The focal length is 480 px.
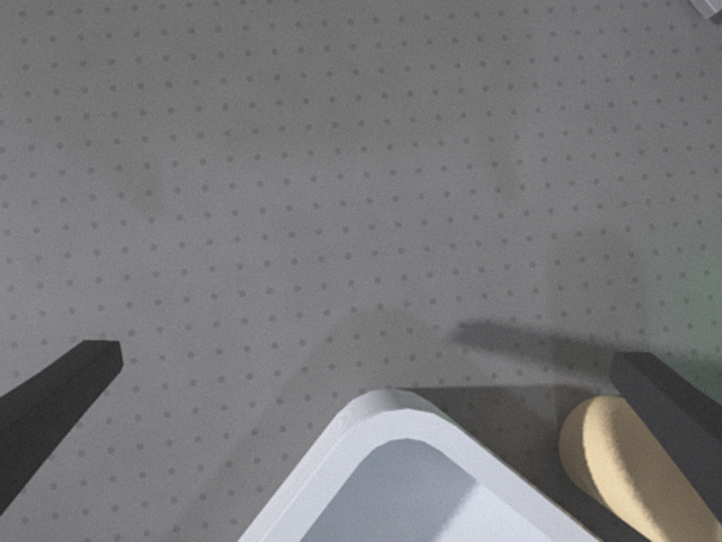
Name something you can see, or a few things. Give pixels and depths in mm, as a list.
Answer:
- cylinder (632, 473): 115 mm

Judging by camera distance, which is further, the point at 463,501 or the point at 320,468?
the point at 463,501

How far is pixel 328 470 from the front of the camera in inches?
4.60

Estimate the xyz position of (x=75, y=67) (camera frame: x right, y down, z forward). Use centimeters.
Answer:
(-8.7, -6.2, 14.7)

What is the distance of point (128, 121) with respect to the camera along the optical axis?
14.7cm

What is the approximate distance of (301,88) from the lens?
0.152 meters

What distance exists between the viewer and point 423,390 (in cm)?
14.8

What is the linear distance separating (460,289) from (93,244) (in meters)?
0.112

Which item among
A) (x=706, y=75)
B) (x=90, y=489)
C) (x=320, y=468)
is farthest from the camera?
(x=706, y=75)

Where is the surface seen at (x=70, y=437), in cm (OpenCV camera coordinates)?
(-8.4, 4.8, 14.0)

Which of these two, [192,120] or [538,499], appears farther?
[192,120]

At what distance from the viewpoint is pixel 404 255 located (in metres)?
0.151

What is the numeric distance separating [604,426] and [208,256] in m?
0.123

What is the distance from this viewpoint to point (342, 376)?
0.482 ft

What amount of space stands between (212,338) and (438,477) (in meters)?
0.079

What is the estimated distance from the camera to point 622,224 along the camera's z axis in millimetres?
157

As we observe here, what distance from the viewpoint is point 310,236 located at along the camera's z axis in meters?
0.149

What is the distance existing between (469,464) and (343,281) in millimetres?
62
